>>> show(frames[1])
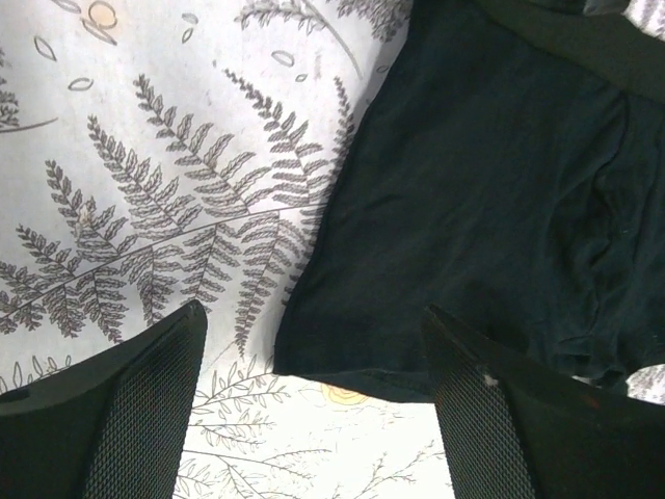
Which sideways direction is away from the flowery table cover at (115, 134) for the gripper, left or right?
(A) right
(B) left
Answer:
(A) right
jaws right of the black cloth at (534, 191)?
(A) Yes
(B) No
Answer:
(B) No
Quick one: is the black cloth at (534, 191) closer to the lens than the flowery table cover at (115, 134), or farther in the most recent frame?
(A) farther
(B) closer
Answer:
(A) farther
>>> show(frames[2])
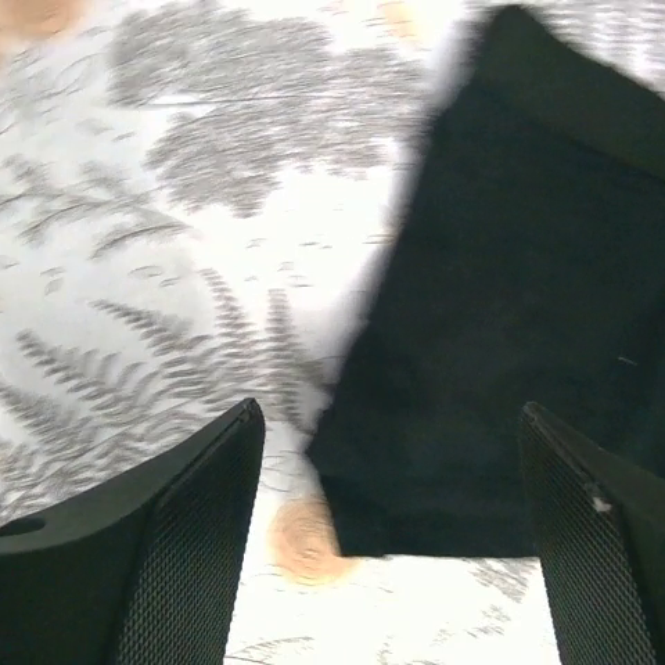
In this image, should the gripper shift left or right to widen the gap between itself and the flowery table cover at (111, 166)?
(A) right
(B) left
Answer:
(A) right
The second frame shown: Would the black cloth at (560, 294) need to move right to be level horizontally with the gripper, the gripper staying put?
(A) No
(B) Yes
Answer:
(A) No
